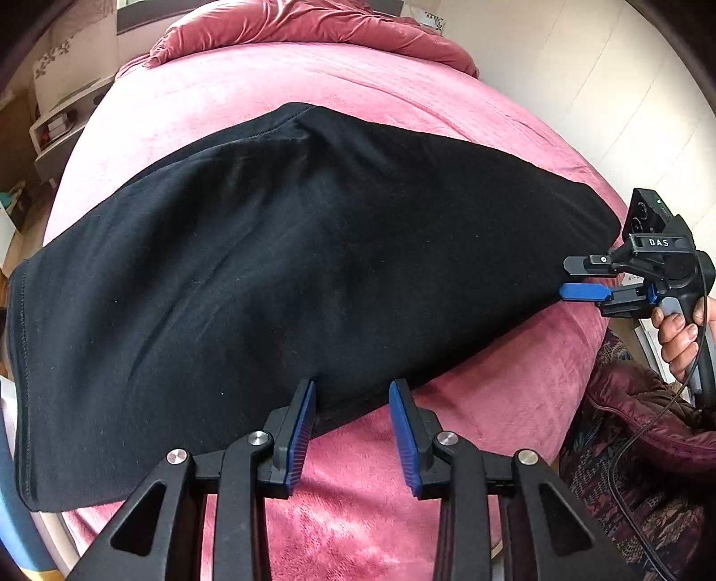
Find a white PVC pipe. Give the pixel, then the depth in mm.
Not in view
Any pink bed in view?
Yes
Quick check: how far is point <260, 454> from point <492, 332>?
150 millimetres
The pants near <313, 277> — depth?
141 millimetres
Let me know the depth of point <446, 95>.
458 millimetres
